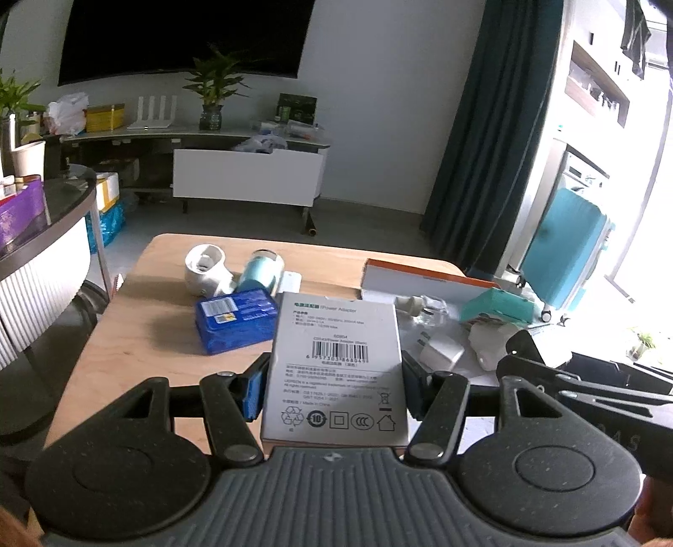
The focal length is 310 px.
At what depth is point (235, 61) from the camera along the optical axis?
103.9cm

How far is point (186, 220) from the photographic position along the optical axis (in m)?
1.348

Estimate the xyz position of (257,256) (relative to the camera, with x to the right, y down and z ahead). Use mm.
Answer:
(-100, -40, 392)

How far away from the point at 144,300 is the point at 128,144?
1.351m

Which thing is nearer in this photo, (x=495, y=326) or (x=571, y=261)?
(x=495, y=326)

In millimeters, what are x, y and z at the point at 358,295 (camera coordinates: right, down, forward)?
(32, 11, 440)

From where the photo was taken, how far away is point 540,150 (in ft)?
3.538

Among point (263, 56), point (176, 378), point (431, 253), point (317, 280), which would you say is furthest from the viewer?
point (431, 253)

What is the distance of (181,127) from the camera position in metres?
1.200

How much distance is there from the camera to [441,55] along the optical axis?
125.5 centimetres

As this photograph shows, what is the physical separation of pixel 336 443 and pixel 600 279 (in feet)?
9.426

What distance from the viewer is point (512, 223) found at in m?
1.217

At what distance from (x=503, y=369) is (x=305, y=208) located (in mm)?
1326

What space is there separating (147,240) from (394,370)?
1.338 m

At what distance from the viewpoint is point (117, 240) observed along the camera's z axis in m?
1.105

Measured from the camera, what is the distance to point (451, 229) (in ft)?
4.797

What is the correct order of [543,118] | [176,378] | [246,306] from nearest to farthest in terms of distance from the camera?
[176,378] → [246,306] → [543,118]

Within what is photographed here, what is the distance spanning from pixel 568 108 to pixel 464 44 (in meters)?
1.135

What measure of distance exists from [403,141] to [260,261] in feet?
4.839

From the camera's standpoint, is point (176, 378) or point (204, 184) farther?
point (204, 184)

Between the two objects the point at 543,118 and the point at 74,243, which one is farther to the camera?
the point at 543,118

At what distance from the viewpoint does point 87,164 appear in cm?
105.1

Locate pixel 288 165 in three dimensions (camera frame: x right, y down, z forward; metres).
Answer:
(-0.183, -0.471, 1.141)
